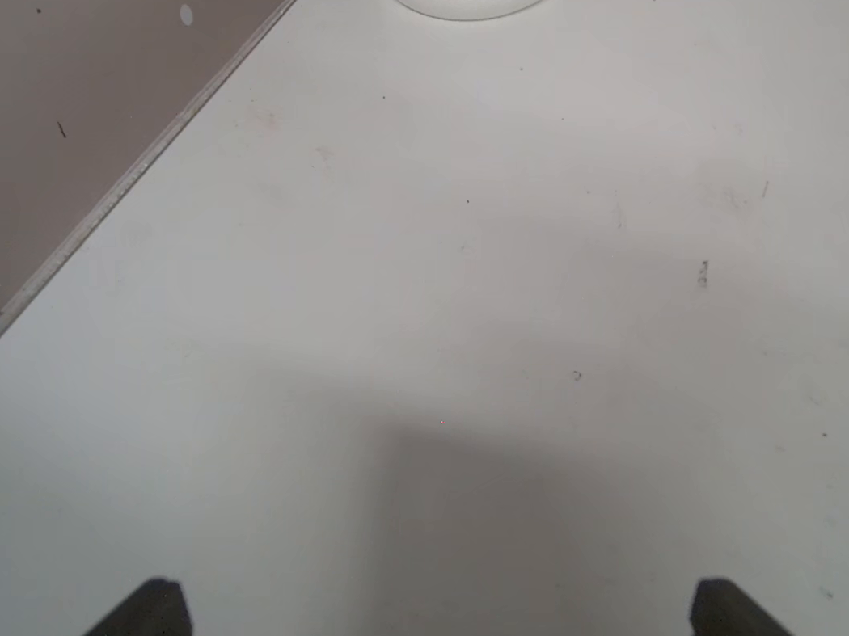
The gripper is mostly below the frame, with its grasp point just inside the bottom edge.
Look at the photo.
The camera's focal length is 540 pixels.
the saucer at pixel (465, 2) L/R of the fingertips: right
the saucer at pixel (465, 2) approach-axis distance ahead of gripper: 241mm
